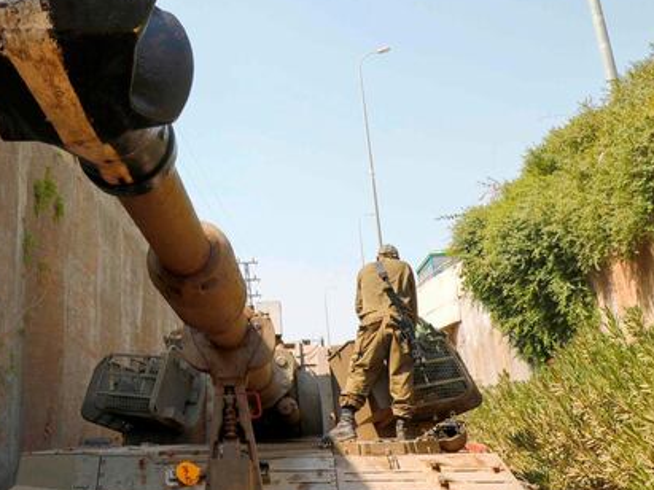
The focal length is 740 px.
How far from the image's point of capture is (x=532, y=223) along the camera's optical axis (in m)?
14.3

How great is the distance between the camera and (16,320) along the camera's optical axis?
7306 millimetres

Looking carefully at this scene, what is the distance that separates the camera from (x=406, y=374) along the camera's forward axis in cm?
541

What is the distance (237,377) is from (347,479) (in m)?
0.85

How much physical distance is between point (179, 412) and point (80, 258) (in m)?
4.67

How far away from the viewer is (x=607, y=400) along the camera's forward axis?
6.56 meters

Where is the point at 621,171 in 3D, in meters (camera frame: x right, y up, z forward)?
(4.14, 1.04, 11.23)

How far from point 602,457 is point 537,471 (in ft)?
5.92

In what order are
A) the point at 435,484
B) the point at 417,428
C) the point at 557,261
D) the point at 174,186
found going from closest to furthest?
the point at 174,186
the point at 435,484
the point at 417,428
the point at 557,261

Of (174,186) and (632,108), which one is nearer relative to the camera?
(174,186)

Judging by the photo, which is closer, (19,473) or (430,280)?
(19,473)

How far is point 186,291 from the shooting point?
297 centimetres

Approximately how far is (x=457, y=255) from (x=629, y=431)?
11609 mm

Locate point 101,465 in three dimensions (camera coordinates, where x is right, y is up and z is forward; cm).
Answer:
(-132, -129, 415)

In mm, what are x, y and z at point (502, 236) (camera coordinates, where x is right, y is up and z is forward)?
(3322, 151, 14890)

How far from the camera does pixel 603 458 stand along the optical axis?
18.9ft

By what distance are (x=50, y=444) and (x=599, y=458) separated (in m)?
5.63

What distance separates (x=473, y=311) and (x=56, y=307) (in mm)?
12971

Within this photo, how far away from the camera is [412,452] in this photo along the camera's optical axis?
4270mm

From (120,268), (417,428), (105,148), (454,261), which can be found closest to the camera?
(105,148)

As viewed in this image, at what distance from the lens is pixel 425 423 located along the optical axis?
5951 mm

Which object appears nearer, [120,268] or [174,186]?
[174,186]

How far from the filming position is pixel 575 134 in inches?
602
